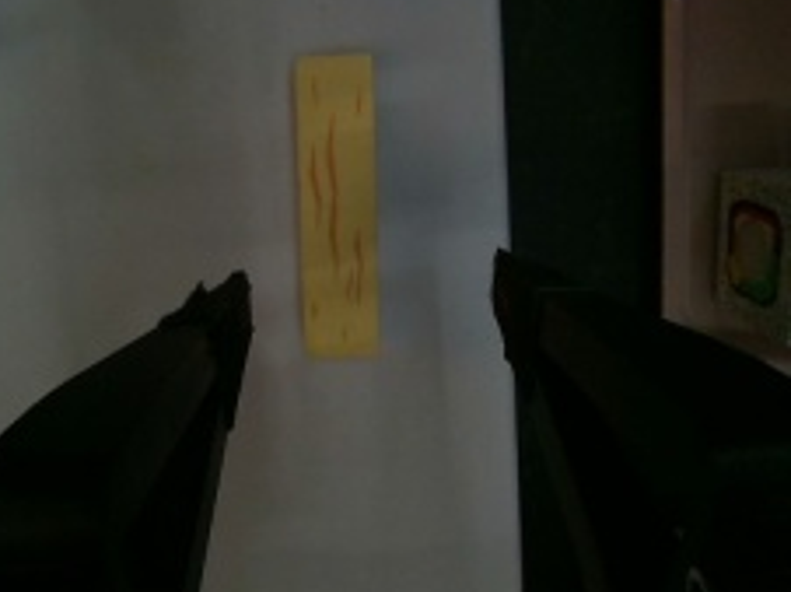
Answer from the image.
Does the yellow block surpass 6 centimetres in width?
No
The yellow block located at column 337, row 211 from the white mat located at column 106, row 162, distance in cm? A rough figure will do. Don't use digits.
Nine centimetres
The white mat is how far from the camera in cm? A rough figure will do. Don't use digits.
Twenty centimetres
